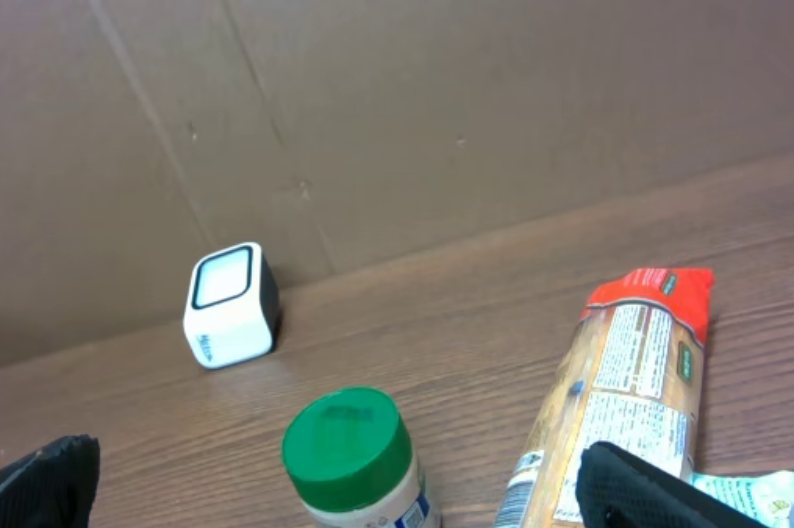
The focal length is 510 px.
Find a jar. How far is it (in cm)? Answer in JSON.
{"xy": [350, 460], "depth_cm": 24.2}
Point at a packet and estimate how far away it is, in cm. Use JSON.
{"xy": [621, 400], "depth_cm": 25.8}
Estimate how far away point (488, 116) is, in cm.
54.4
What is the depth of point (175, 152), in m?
0.615
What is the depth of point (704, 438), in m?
0.276
